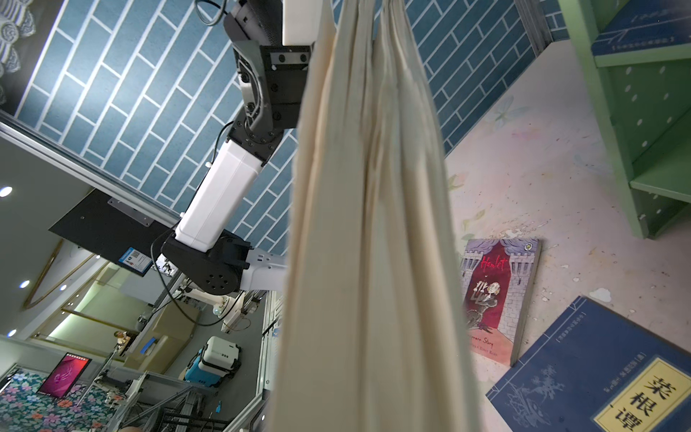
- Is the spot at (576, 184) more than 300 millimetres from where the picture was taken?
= yes
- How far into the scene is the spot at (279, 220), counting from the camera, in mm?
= 753
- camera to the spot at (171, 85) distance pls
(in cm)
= 55.4
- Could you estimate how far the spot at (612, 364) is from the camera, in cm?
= 27.9
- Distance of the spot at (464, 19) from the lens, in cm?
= 63.3
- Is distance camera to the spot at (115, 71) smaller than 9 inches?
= no
